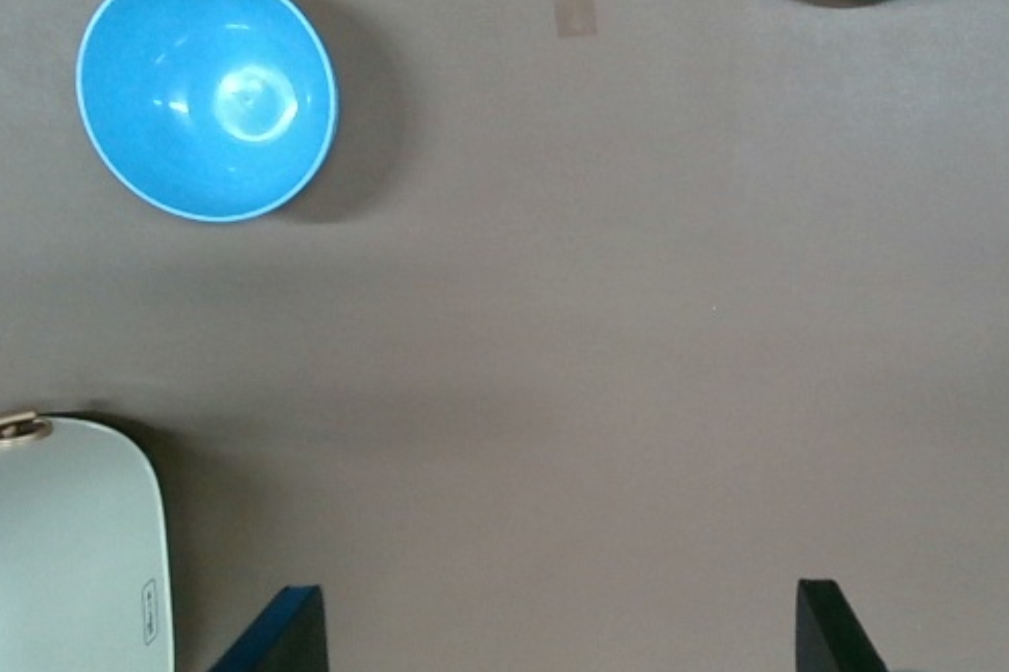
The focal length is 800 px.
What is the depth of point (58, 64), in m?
0.464
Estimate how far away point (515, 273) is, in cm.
49.8
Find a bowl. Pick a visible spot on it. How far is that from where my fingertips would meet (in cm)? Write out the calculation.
Where the fingertips would meet: pixel (565, 597), depth: about 16.4 cm
Bowl: pixel (206, 82), depth: about 46.0 cm
Forward = object depth - fingertip depth = 46.0 - 16.4 = 29.6 cm
Right of the fingertips: about -22.8 cm
Down from the fingertips: about -18.8 cm
Total distance = sqrt(forward^2 + right^2 + down^2) = sqrt(29.6^2 + (-22.8)^2 + (-18.8)^2) = 41.8 cm
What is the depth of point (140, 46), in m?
0.431
